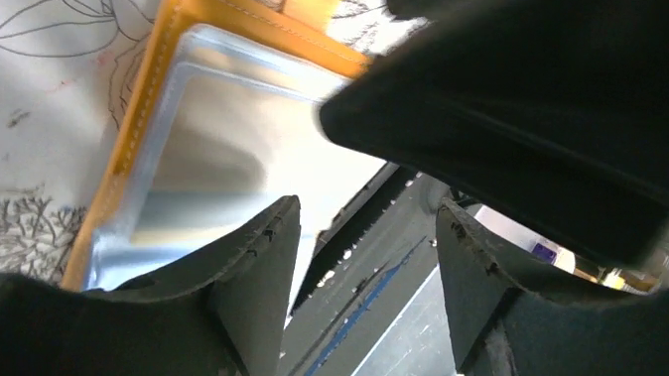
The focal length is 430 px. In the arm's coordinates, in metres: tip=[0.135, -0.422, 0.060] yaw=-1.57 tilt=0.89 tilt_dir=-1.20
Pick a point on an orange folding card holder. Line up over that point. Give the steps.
Orange folding card holder: at (198, 3)
Where the gripper would land: (287, 160)
Gap right in the picture ≈ -0.028 m
Gap up in the picture ≈ 0.069 m
Picture right, in the arm's axes = (cos(yaw), sin(yaw)) = (cos(-1.57), sin(-1.57)) = (0.001, -1.000)
Picture up, in the arm's axes = (-sin(yaw), cos(yaw)) = (1.000, 0.001)
Move = gap right × picture right + gap up × picture up = -0.028 × (0.001, -1.000) + 0.069 × (1.000, 0.001) = (0.069, 0.028) m
New position = tip + move = (0.135, -0.422) + (0.069, 0.028) = (0.204, -0.394) m
Length of the move = √(0.069² + 0.028²) = 0.074 m
Lined up before moving (within 0.02 m)? 0.074 ≥ 0.02, so no
